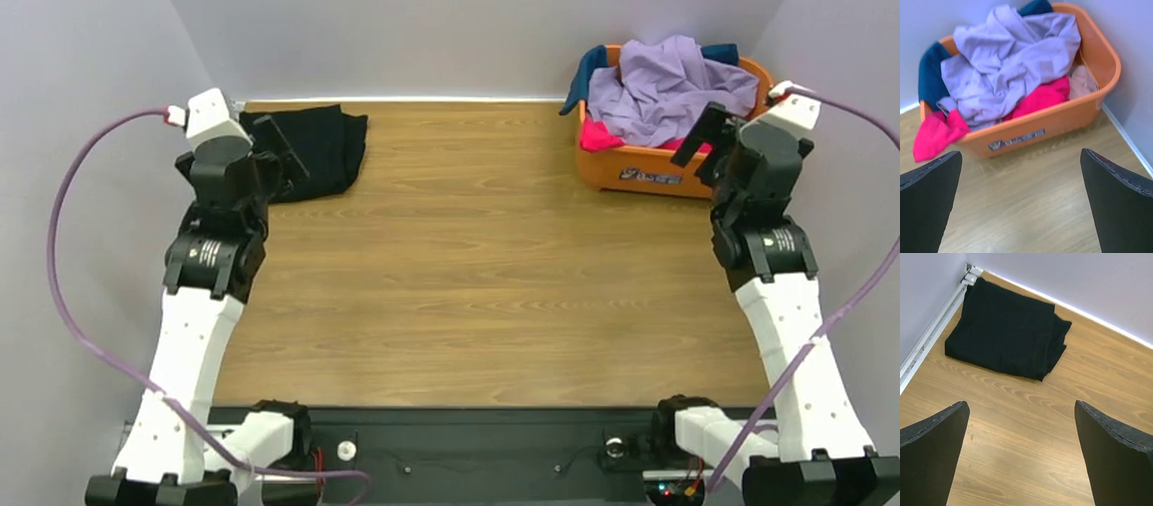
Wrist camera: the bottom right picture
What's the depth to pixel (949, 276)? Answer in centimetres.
~55.3 cm.
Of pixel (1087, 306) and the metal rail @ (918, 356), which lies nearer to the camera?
The metal rail @ (918, 356).
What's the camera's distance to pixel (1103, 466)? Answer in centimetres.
~9.6 cm.
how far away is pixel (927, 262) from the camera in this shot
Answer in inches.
~17.4 in.
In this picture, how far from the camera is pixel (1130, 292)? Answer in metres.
~0.528 m.
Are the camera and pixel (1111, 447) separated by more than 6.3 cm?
Yes.
